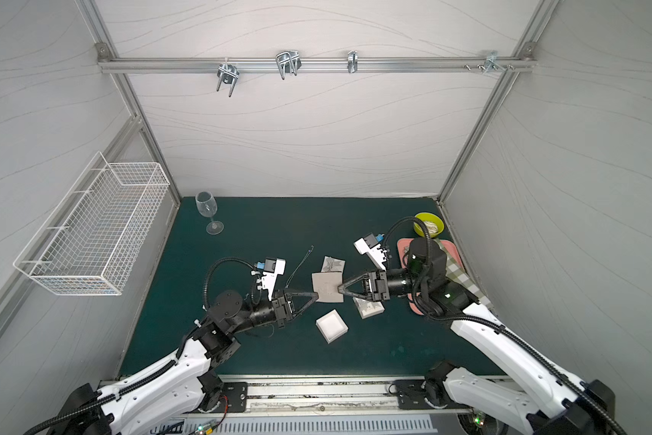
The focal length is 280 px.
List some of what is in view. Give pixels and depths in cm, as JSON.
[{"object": "silver chain necklace", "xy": [295, 270], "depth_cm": 101.2}, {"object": "clear wine glass", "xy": [206, 202], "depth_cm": 98.8}, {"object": "white wire basket", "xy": [92, 240], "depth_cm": 70.1}]
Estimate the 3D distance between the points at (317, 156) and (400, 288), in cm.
66.7
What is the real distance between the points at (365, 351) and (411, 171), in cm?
73.3
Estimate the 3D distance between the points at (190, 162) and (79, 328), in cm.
66.4
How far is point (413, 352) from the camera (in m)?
0.833
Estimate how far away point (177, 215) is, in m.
1.198
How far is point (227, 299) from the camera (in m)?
0.555
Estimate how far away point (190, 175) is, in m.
1.163
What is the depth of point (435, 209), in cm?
121.8
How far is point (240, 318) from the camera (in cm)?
55.6
